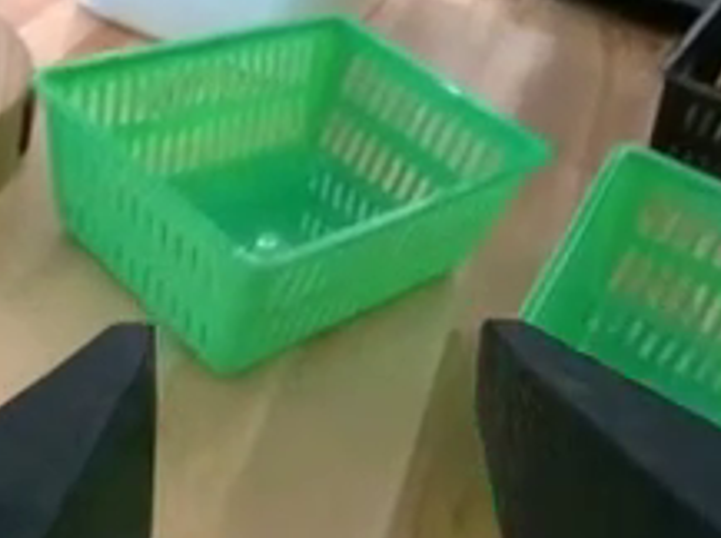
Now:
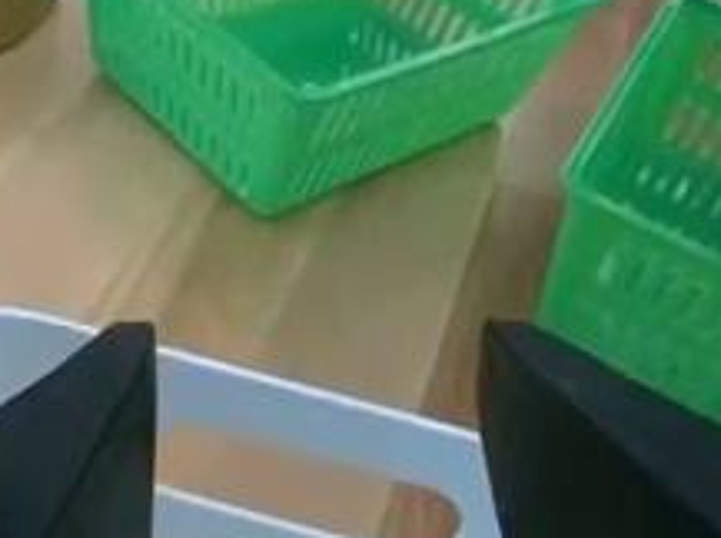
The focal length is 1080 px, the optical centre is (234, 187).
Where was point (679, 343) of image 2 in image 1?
hidden
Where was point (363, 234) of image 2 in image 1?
[321, 389]
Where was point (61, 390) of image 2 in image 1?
on the gripper
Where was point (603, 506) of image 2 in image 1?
on the gripper
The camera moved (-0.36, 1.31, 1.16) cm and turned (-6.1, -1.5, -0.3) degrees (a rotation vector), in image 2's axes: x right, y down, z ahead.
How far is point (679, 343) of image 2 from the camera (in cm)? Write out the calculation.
Match in image 1: hidden, so can't triangulate
Depth by eye: about 28.6 cm
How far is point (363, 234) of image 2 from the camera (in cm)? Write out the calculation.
Match in image 1: (321, 389)
Lens distortion: small
Corrected for the turn = (321, 389) rotated by (6.1, 1.5, 0.3) degrees = (347, 273)
Disparity in y = 273 - 234 = 39 px
Pixels from centre = 273 - 187 = 86 px
Depth = (focal length * move down - pixels from centre * move ahead) / disparity = (1080 * 1.31 - 86 * 1.16) / 39 = (1414.8 - 99.76) / 39 = 1315.04 / 39 = 33.7 cm
